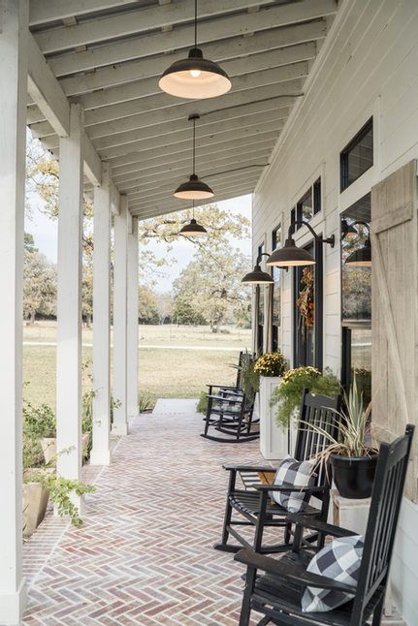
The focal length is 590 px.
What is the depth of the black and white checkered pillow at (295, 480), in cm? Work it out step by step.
Endpoints: (305, 460), (288, 512)
Physical size ≈ 32.1 cm
Apparent size = sqrt((305 - 288)^2 + (512 - 460)^2) = 55 px
Distance = focal length * physical size / apparent size = 590 * 32.1 / 55 = 344.3 cm
